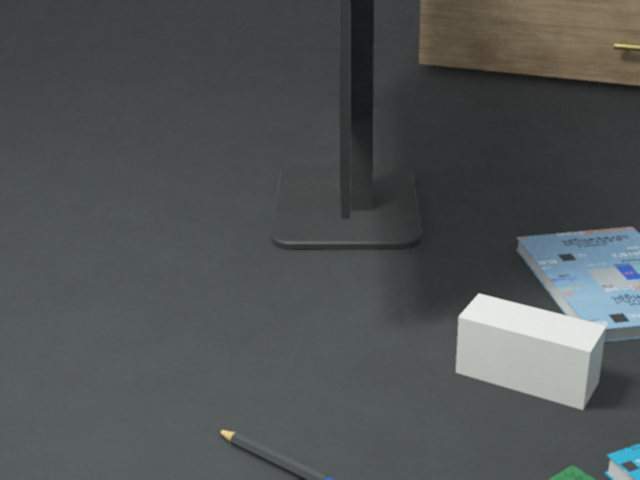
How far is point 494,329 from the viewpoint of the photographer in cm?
83.0

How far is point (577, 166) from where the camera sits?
1288mm

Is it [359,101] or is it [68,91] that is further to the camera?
[68,91]

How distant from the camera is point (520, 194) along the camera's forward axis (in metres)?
1.211

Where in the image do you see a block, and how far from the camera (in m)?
[530,350], 0.820 m

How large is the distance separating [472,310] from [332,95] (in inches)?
30.72

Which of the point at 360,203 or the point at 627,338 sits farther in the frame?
the point at 360,203

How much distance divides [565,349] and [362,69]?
41.7cm

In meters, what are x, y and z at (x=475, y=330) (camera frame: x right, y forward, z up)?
(0.132, 0.840, -0.077)

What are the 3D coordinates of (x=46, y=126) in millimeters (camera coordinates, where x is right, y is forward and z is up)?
(-404, 1460, 168)

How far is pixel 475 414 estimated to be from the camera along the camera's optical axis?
2.670ft

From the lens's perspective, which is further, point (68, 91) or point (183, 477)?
point (68, 91)

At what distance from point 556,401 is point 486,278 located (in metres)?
0.218

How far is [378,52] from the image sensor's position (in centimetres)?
178.6

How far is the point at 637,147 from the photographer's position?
1.345 m

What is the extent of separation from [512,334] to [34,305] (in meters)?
0.474

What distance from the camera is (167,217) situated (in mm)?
1168

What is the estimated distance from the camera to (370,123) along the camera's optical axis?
1105 millimetres
